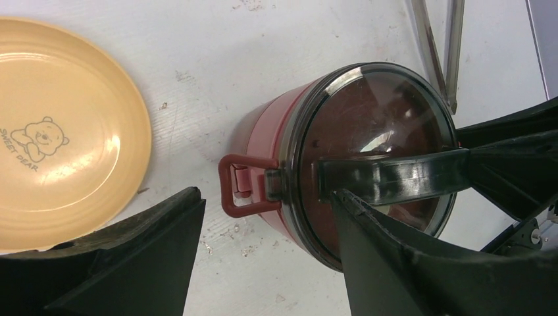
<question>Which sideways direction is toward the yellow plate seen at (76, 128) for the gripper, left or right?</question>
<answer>left</answer>
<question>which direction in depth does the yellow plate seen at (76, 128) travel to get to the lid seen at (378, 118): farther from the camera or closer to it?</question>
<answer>closer</answer>
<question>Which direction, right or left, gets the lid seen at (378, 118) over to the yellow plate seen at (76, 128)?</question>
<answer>left</answer>
